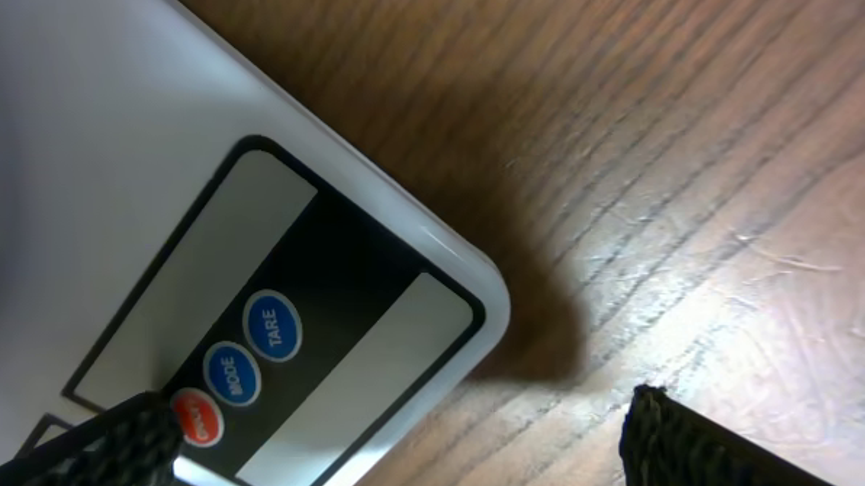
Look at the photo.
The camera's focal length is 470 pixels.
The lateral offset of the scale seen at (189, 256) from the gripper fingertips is 37mm left.
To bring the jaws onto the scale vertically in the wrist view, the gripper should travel 36mm up.
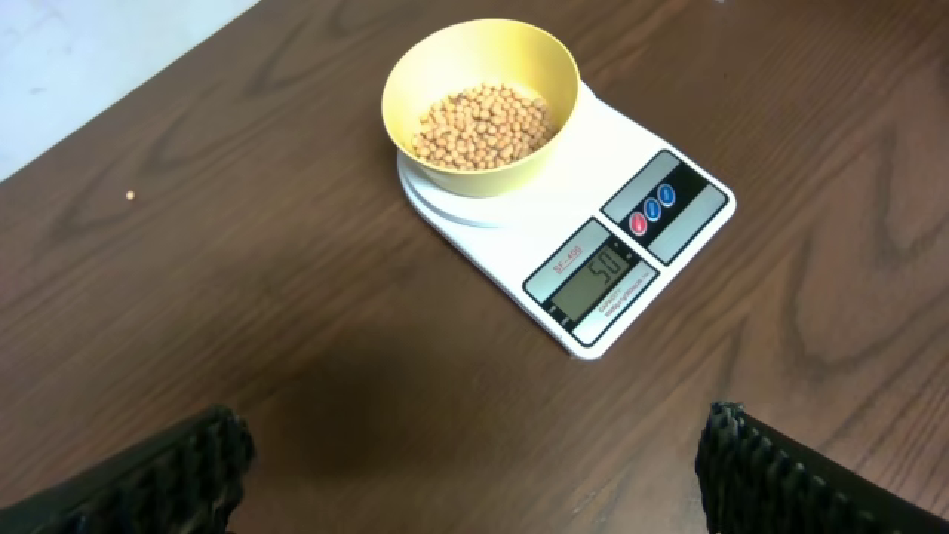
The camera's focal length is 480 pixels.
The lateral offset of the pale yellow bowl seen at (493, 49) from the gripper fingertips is 10mm right.
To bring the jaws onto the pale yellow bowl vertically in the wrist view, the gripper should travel 62mm up.
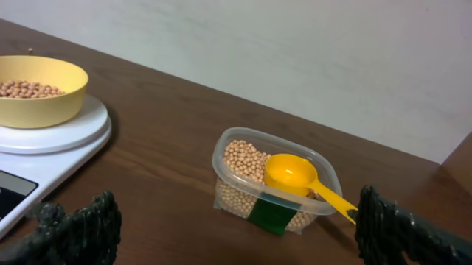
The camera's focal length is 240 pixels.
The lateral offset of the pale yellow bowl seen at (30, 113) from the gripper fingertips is 213mm left.
